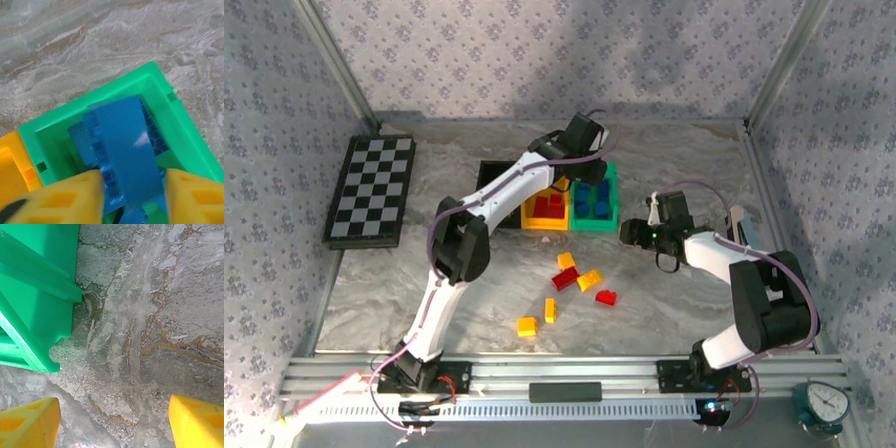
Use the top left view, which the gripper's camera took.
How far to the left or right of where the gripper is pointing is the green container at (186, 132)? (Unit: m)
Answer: Right 0.042 m.
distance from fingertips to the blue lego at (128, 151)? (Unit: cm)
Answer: 1.7 cm.
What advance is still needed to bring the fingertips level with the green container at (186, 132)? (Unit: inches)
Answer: 2.3 in.
